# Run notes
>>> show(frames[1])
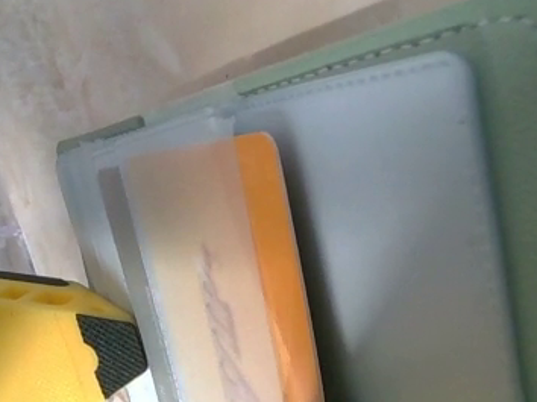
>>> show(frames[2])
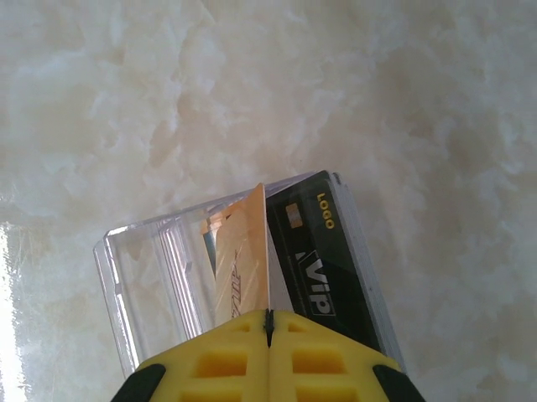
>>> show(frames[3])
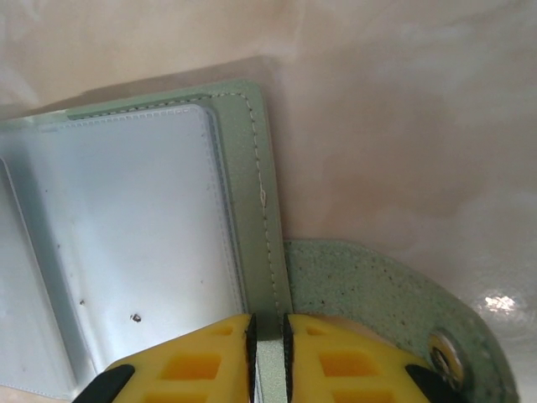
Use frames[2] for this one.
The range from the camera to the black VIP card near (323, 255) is 14.3 centimeters.
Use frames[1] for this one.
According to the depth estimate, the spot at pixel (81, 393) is 16.0 centimeters from the camera.
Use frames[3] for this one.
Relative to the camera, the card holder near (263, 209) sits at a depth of 8.4 centimeters.
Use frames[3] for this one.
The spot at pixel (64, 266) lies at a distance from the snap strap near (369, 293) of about 9.6 centimeters.
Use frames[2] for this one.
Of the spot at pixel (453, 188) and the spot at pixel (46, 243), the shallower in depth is the spot at pixel (46, 243).
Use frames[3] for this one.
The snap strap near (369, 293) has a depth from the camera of 8.4 centimeters.
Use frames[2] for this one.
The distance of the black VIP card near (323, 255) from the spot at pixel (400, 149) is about 13.0 centimeters.
